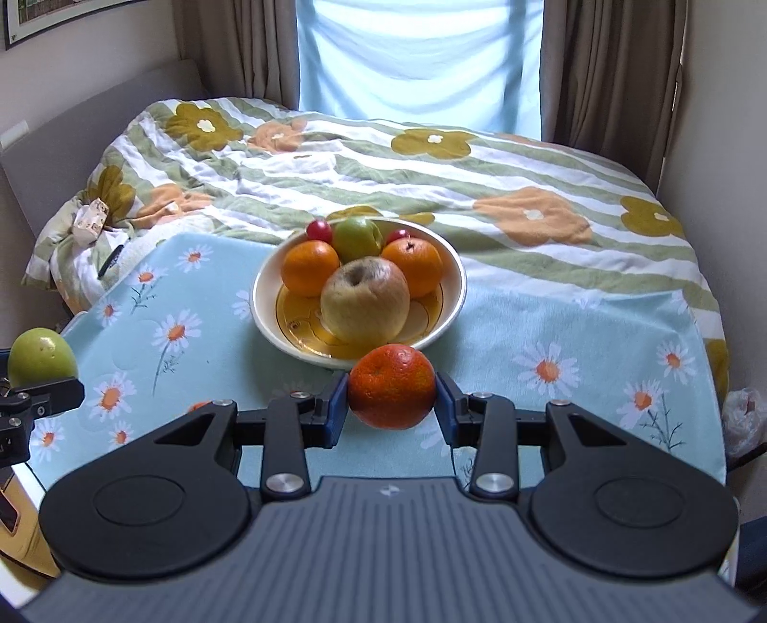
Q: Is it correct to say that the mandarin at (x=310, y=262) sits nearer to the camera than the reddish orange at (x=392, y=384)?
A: no
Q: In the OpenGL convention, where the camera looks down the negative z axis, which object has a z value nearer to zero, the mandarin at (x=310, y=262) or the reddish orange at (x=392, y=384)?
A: the reddish orange
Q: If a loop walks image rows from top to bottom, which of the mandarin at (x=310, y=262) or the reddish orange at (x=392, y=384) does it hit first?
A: the mandarin
